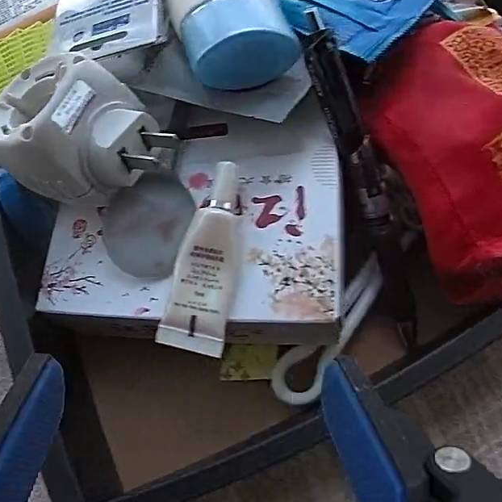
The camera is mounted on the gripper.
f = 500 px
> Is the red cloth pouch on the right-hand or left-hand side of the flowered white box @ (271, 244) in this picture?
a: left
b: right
b
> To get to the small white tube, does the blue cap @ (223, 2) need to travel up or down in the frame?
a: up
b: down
b
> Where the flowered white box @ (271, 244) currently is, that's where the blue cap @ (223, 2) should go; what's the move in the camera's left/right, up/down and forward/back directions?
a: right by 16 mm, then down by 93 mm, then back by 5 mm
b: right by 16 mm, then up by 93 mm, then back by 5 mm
a
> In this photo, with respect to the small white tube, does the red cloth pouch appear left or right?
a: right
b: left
a
